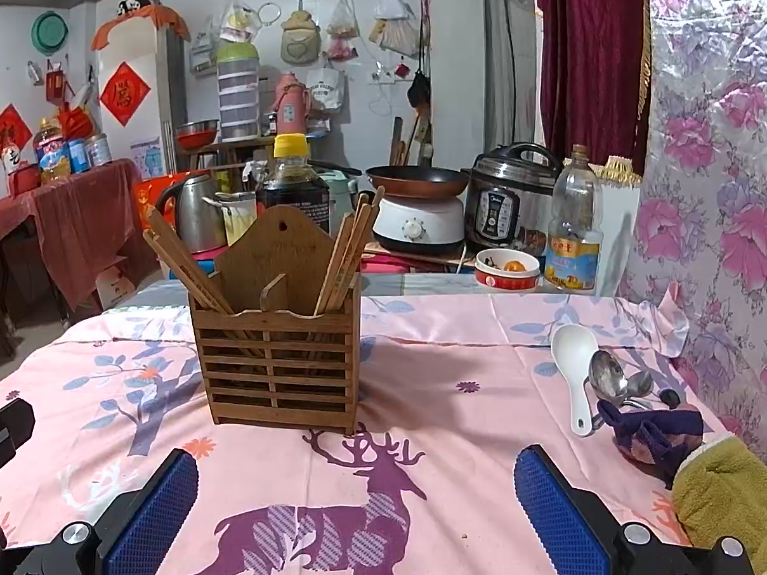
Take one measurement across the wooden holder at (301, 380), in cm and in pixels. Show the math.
True size ~ 13.8 cm
Edges: (271, 425), (275, 277)
Size in pixels = sqrt((275 - 271)**2 + (425 - 277)**2) = 148 px
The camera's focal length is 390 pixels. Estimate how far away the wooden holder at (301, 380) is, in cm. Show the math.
Depth = focal length * true size / size in pixels = 390 * 13.8 / 148 = 36.4 cm
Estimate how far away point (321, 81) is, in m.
1.940
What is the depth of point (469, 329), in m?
0.531
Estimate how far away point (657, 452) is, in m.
0.242
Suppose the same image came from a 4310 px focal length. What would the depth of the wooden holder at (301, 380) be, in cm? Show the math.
Depth = focal length * true size / size in pixels = 4310 * 13.8 / 148 = 401.9 cm
